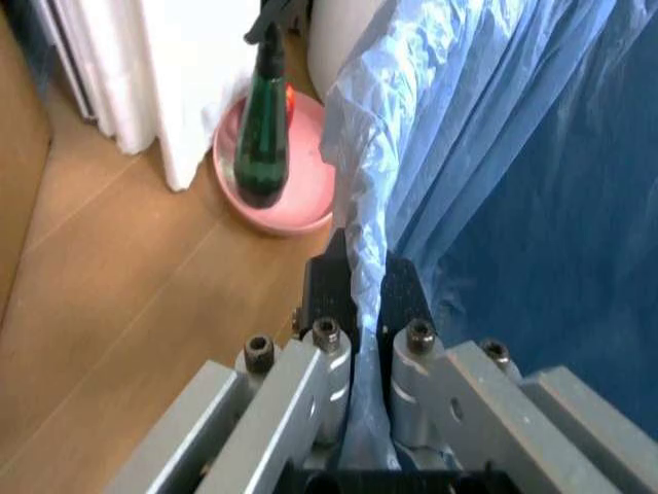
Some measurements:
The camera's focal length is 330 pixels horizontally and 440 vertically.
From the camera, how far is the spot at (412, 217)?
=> The spot at (412, 217) sits about 8.1 in away.
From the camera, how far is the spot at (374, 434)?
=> The spot at (374, 434) sits about 3.7 in away.
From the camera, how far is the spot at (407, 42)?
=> The spot at (407, 42) sits about 4.7 in away.
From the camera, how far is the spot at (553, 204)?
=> The spot at (553, 204) sits about 8.3 in away.
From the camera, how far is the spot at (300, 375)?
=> The spot at (300, 375) sits about 3.1 in away.
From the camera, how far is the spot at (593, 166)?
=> The spot at (593, 166) sits about 7.5 in away.
